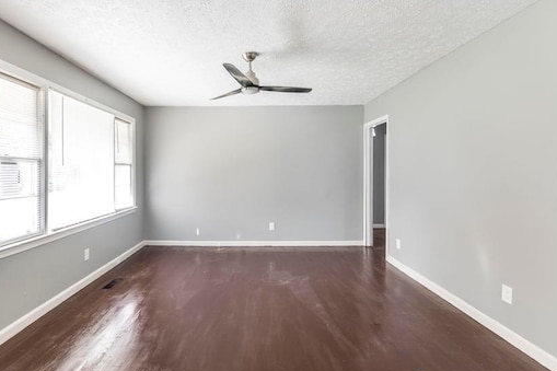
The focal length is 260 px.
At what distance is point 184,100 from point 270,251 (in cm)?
292

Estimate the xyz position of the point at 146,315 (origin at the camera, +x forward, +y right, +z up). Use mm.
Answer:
(2408, -1252, -1211)

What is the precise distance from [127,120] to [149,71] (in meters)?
1.34

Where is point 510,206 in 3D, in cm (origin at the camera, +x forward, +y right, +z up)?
(226, 181, -15)

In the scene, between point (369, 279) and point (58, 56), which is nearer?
point (58, 56)

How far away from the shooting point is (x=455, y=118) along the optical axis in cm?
278

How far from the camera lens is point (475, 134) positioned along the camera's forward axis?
2.56 metres

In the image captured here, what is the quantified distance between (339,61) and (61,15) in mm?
2561

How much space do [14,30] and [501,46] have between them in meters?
4.04

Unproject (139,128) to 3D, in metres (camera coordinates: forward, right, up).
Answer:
(4.32, -2.45, 1.00)

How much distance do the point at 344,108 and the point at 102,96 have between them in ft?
12.7

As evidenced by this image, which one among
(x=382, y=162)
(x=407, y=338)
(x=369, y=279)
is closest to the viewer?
(x=407, y=338)

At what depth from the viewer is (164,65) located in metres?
2.75

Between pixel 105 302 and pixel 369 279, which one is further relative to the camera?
pixel 369 279

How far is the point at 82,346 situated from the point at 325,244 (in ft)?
12.4

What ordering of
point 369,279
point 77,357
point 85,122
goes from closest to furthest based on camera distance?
point 77,357, point 85,122, point 369,279

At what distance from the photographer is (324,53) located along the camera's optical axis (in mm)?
2649

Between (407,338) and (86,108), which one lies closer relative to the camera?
(407,338)

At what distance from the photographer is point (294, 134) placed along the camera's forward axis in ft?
15.6

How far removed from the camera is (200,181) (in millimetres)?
4616

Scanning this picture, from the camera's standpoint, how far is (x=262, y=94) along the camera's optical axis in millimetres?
3950

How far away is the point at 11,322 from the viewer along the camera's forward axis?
1984 mm

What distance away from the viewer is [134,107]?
4087mm
